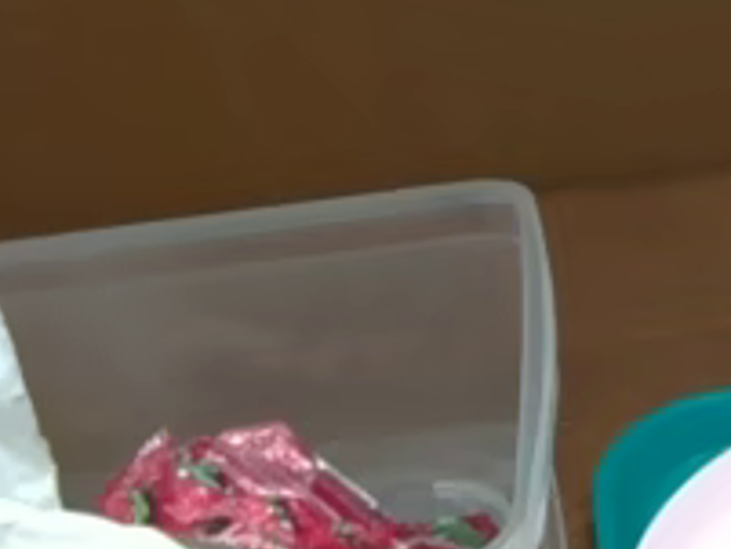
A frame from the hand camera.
1. Camera distance of point x=601, y=41, in cm? Reply in plain English.
That's 58.1 centimeters.
2. Work out how far point x=45, y=270 is from the camera's viewpoint. [cm] Reply in plain English.
About 38.8 centimeters from the camera.
3. Could you estimate how far point x=5, y=41 is from the camera, in cm? Reply in plain English.
Maybe 64.8 centimeters.
4. Tell me how far into the scene point x=674, y=5 sits, measured from the camera. [cm] Reply in plain English.
Maybe 56.5 centimeters.
